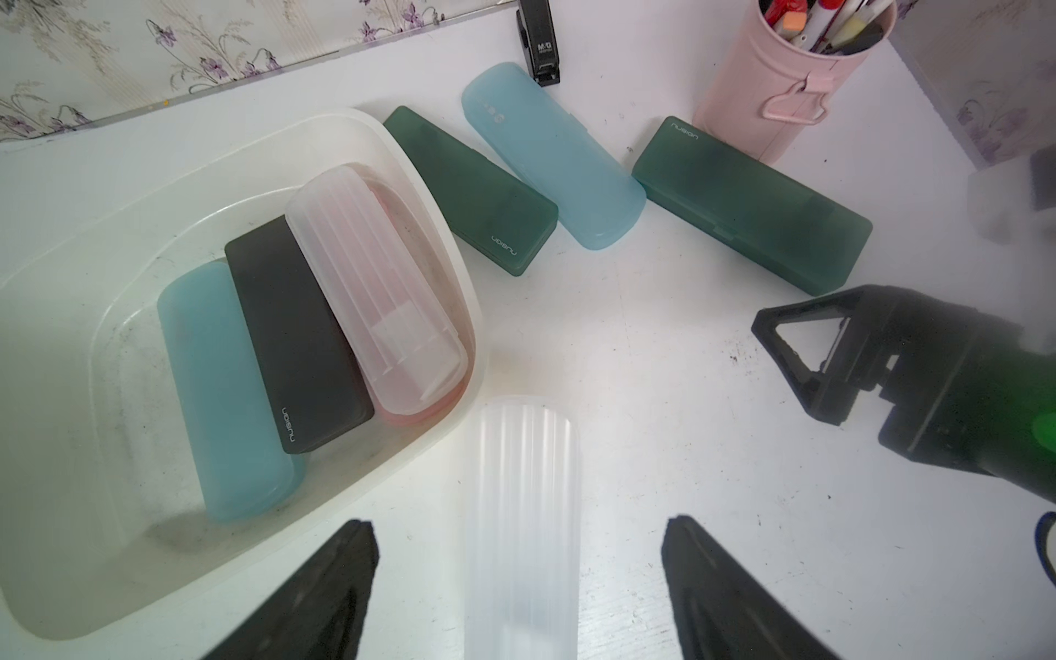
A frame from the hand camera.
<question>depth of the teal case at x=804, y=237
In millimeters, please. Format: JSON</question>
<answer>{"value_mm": 309}</answer>
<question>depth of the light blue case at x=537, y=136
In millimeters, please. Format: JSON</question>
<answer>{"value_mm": 356}</answer>
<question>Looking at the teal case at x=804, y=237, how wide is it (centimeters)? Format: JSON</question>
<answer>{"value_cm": 7.5}</answer>
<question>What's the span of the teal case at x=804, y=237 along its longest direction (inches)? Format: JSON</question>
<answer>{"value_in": 7.6}</answer>
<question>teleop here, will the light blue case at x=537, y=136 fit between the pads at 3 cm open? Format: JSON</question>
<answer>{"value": false}</answer>
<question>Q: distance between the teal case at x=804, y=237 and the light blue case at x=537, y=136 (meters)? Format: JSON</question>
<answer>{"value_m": 0.249}</answer>
